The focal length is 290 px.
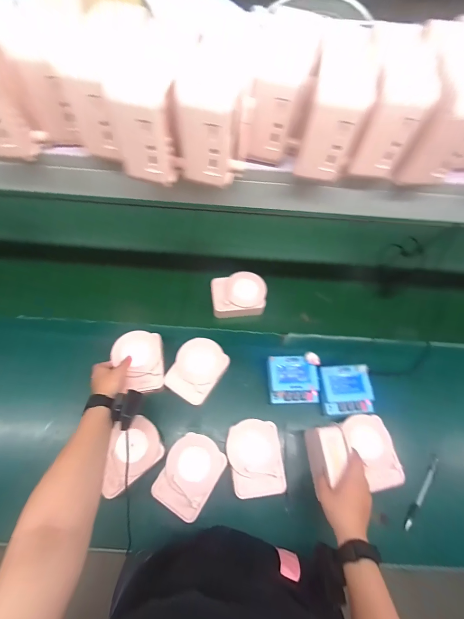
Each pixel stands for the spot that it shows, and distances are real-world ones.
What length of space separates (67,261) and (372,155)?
0.746 meters

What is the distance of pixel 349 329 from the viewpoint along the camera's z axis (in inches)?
34.04

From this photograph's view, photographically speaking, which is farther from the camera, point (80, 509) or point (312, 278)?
point (312, 278)

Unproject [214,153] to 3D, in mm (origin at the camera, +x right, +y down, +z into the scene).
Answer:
(-16, -144, 272)

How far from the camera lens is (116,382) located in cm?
55.5

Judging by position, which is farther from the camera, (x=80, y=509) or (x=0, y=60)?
(x=80, y=509)

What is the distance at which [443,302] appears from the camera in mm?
747

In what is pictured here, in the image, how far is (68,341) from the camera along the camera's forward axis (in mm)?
787

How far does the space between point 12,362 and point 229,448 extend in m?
0.551

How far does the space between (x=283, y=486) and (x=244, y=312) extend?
382 mm

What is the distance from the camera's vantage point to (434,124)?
264mm

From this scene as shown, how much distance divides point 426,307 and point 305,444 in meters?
0.482

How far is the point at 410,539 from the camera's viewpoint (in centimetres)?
55.4

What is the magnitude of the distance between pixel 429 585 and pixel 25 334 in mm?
1710

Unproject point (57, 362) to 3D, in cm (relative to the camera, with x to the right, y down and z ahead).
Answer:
(-45.2, 13.9, 76.5)

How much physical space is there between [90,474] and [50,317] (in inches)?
18.94

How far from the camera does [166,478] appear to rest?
54.1cm

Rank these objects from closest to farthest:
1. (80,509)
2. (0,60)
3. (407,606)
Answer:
(0,60), (80,509), (407,606)

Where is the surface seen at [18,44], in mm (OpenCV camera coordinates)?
(-186, -231, 257)

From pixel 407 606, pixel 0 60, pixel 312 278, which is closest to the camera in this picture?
pixel 0 60

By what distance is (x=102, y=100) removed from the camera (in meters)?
0.260

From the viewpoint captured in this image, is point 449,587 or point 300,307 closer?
point 300,307

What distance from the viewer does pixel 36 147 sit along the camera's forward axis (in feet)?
1.060
